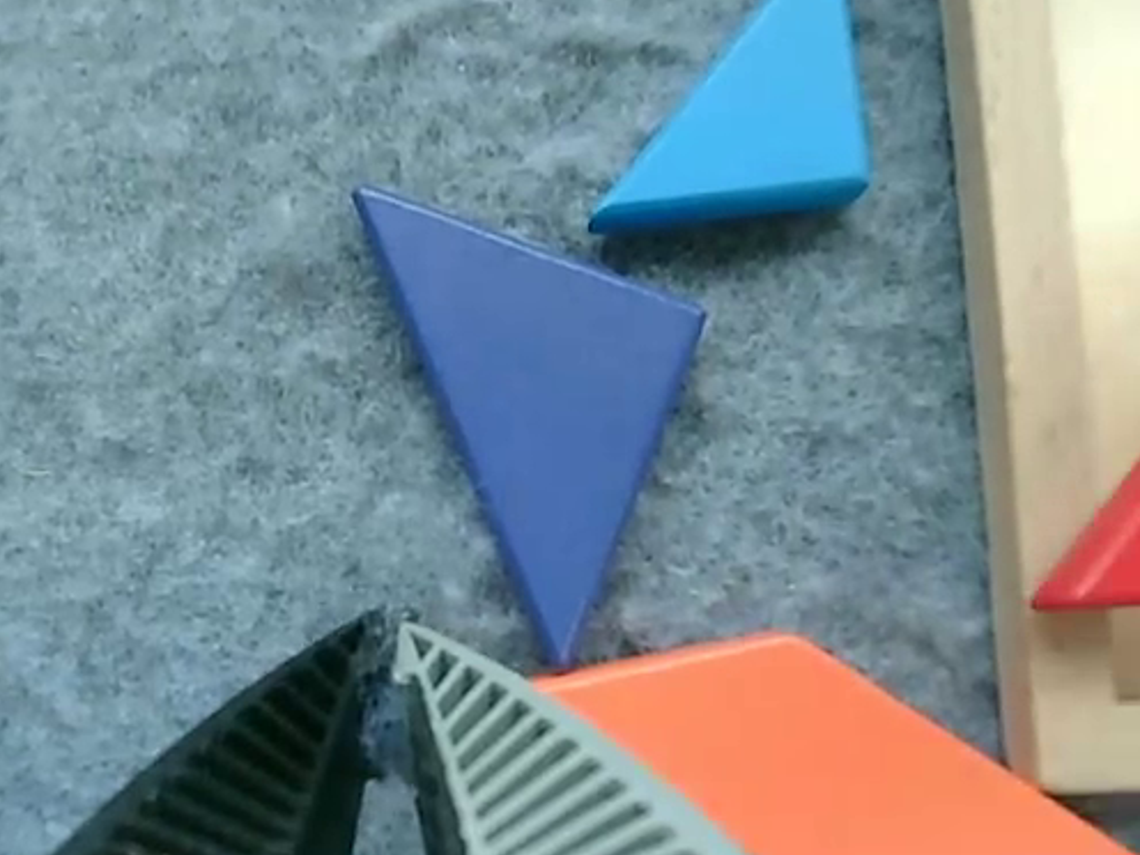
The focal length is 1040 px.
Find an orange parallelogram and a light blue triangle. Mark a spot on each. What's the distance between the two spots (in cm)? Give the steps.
Orange parallelogram: pixel (842, 778), depth ≈ 11.9 cm
Light blue triangle: pixel (761, 111), depth ≈ 12.7 cm
Gap in the image plane ≈ 7.9 cm
Depth gap = 12.7 - 11.9 = 0.8 cm
Distance = √(gap in the image plane² + depth gap²) = √(7.9² + 0.8²) = 7.9 cm
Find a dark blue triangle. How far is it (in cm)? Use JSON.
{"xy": [543, 378], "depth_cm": 12.6}
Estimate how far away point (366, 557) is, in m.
0.14
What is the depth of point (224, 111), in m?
0.14
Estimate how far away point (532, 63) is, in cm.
13.9
